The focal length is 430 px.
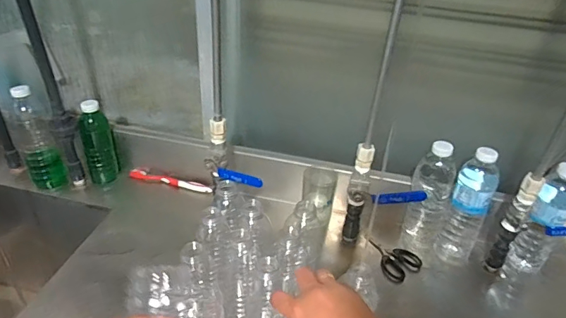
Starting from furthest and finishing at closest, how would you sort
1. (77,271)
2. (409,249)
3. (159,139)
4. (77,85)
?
1. (77,85)
2. (159,139)
3. (409,249)
4. (77,271)

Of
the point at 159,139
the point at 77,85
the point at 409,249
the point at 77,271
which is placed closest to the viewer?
the point at 77,271

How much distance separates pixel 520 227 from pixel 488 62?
1.374 feet

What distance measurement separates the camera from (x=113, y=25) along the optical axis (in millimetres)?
909

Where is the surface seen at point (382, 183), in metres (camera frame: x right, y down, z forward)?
(0.180, 0.045, 0.775)

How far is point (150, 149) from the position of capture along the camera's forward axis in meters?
0.89

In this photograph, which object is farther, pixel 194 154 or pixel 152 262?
pixel 194 154

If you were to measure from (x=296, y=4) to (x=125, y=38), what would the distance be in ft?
1.24

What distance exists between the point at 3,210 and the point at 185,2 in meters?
0.60

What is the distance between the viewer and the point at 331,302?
41.9 cm

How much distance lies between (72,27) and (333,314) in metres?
0.85

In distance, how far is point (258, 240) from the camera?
641 millimetres

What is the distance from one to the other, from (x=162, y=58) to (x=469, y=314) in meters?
0.76

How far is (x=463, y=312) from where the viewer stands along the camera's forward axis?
2.290 ft

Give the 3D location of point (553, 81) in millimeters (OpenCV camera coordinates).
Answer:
(561, -162, 887)

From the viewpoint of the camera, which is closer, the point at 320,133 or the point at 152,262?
the point at 152,262

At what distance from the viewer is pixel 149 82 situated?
0.95 m

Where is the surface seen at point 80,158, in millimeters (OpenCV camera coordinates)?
(-407, -1, 856)

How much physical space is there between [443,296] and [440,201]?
0.16m

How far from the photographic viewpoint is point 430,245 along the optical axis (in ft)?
2.53

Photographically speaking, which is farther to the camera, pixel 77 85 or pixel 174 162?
pixel 77 85

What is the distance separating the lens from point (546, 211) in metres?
0.66

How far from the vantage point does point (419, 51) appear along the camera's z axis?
3.048 ft
